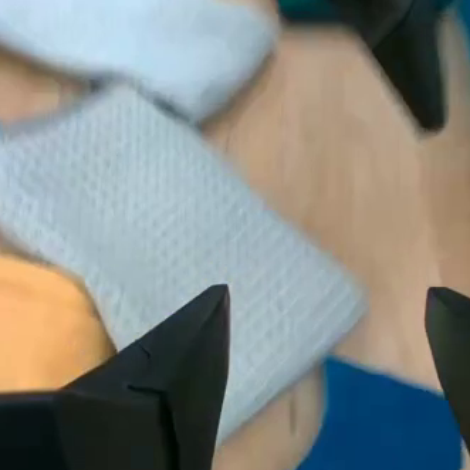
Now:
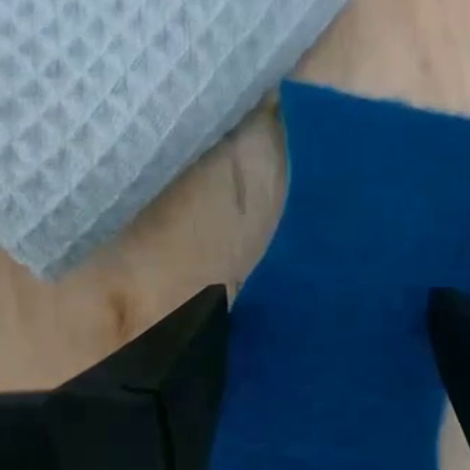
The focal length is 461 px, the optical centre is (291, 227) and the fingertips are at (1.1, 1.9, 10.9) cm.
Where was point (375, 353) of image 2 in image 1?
out of view
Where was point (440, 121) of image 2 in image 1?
[410, 390]
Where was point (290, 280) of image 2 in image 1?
out of view
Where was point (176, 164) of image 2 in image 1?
[259, 405]
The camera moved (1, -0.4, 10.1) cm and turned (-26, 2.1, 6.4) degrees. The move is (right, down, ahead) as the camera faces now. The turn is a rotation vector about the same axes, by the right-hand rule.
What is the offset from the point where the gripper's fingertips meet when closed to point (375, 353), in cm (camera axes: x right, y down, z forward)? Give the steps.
Same point in image 1: out of view, so can't triangulate
Depth by eye ≈ 11.7 cm
Right of the camera = (x − centre x) × depth / focal length = (375 − 291) × 11.7 / 461 = 2.1 cm
Down from the camera = (y − centre y) × depth / focal length = (353 − 227) × 11.7 / 461 = 3.2 cm
From the fingertips = (right, down, depth) − fingertips = (2.1, 3.2, 11.7) − (1.1, 1.9, 10.9) = (1.0, 1.3, 0.8) cm
Between the fingers? maybe
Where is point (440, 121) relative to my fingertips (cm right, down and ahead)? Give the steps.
Same point in image 1: (410, 390)
Lens distortion: small
Corrected for the turn = (410, 390) rotated by (26, -2.1, -6.4) degrees = (392, 162)
Disparity in x = 392 − 440 = -48 px
Pixels from centre = 392 − 291 = 101 px
Depth = (focal length × move right − pixels from centre × move ahead) / disparity = (461 × 1 − 101 × 10.1) / (-48) = (461 − 1020.1) / (-48) = -559.1 / (-48) = 11.6 cm
Right of the camera = (x − centre x) × depth / focal length = (440 − 291) × 11.6 / 461 = 3.7 cm
Down from the camera = (y − centre y) × depth / focal length = (121 − 227) × 11.6 / 461 = -2.7 cm
From the fingertips = (right, down, depth) − fingertips = (3.7, -2.7, 11.6) − (1.1, 1.9, 10.9) = (2.6, -4.6, 0.7) cm
Between the fingers? no
